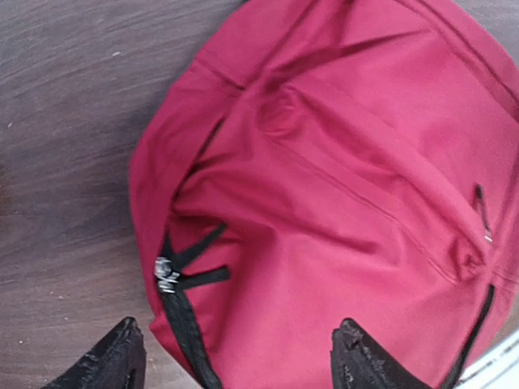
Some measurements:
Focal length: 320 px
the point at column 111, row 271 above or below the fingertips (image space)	Above
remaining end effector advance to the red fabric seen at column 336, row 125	0.14 m
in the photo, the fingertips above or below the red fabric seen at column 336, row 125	Below
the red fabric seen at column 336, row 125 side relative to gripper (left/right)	Right
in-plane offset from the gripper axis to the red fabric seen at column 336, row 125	Right 0.07 m; up 0.03 m
